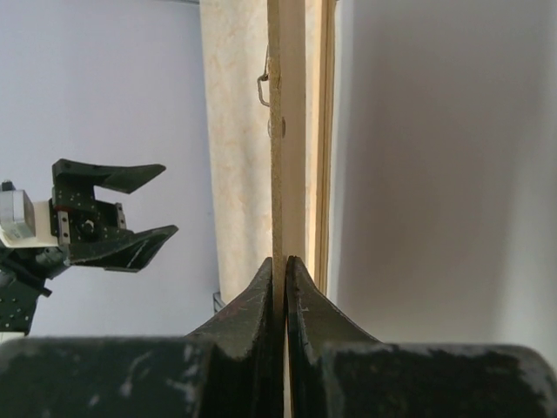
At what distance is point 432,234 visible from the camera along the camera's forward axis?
11.76 inches

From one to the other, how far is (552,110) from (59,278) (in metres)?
0.919

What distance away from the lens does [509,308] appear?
0.244 m

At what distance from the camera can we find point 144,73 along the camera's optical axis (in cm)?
86.3

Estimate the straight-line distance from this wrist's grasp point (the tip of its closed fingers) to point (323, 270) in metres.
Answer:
0.314

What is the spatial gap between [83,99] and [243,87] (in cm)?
39.2

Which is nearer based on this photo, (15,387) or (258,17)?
(15,387)

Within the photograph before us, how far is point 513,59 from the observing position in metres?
0.225

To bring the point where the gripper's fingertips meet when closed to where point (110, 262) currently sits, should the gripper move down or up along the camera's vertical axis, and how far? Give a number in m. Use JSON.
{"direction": "down", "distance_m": 0.042}

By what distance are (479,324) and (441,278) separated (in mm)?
44

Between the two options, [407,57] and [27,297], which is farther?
[27,297]

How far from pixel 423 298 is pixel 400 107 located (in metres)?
0.165

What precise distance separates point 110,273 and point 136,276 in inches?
2.19

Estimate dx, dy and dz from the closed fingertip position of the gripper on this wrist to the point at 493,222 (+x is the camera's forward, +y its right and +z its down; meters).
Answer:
(0.101, 0.144, -0.012)

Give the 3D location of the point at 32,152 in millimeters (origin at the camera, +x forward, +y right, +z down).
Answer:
(791, -505, -116)

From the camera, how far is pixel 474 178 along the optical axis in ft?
0.850

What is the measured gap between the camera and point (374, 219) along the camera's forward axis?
0.366m

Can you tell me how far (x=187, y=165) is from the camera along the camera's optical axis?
3.036 feet

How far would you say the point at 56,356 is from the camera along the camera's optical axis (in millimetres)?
33

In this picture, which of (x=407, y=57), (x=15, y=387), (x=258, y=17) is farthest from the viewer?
(x=258, y=17)

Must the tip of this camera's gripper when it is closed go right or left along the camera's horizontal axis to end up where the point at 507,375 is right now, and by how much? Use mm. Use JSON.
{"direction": "right", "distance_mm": 17}

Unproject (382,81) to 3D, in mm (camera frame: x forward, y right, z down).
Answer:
(334, 94, -115)

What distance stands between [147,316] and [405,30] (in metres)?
0.858

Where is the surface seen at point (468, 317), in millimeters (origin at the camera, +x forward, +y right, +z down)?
(275, 143, 82)

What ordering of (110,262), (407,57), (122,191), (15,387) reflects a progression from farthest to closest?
(122,191) > (110,262) > (407,57) > (15,387)

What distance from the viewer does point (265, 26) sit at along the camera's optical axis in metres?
0.549

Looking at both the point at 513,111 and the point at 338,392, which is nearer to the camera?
the point at 338,392
